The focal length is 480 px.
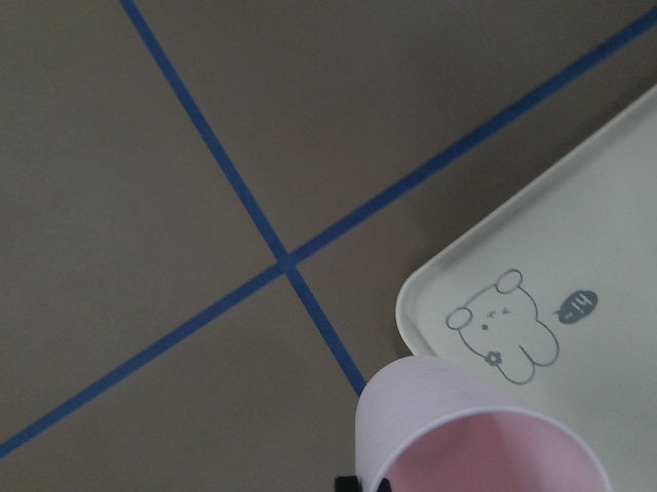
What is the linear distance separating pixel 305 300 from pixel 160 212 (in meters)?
0.135

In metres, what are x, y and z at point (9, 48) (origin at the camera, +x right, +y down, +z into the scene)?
(-0.279, -0.175, 0.414)

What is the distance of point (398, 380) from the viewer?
19.2 cm

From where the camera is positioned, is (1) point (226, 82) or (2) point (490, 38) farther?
(1) point (226, 82)

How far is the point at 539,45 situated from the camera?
1.088ft

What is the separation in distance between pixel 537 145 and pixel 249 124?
209 mm

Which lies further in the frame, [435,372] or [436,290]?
[436,290]

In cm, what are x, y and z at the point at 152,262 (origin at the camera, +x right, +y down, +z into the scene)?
(-13.7, 1.1, 37.1)

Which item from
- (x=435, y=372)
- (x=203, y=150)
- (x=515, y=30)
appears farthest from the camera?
(x=203, y=150)

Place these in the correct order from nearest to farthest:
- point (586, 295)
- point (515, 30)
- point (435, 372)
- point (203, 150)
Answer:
point (435, 372)
point (586, 295)
point (515, 30)
point (203, 150)

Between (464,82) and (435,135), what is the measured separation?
1.69 inches

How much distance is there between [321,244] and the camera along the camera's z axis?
0.348 metres

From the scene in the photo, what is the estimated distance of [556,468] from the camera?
6.70 inches

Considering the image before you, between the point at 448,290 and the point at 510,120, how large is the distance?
12.6 cm

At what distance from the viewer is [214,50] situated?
1.241ft

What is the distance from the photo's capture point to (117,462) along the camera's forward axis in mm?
360

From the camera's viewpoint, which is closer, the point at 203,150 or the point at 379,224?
the point at 379,224

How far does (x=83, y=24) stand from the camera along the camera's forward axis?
402 millimetres

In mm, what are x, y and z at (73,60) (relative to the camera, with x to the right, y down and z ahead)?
(-215, -159, 401)

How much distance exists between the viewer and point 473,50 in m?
0.340

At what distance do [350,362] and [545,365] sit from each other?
0.421 feet

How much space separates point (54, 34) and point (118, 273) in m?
0.217

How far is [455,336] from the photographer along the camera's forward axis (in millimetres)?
323
